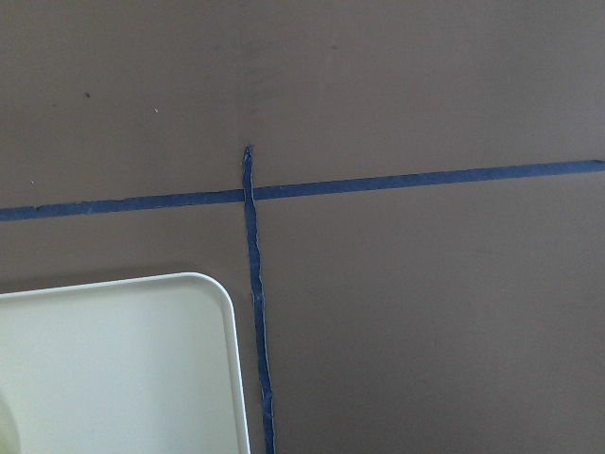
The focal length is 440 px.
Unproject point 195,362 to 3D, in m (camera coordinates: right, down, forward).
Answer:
(-0.087, 0.108, 0.356)

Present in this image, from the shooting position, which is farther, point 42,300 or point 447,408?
point 447,408

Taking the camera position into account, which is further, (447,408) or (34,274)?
(447,408)

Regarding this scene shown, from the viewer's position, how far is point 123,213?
35.0cm

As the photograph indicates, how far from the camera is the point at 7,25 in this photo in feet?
1.109

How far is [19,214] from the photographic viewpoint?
0.345 m

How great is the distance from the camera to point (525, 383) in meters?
0.374

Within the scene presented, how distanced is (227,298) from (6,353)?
0.182m

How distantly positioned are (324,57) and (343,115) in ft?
0.159

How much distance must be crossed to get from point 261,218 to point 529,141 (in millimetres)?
230

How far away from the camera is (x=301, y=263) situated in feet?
1.177

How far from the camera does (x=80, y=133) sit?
1.131 feet

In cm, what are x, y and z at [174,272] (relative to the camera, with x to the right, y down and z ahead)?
(-10.3, 3.5, 35.4)

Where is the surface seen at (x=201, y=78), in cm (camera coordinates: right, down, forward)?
(-8.0, -12.0, 34.7)

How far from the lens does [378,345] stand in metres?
0.366

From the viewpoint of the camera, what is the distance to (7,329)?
347 millimetres

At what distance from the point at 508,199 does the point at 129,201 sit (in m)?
0.308

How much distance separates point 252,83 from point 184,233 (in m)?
0.131

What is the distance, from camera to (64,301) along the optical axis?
34.9cm

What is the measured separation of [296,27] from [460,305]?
262 mm

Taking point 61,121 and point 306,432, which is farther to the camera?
point 306,432
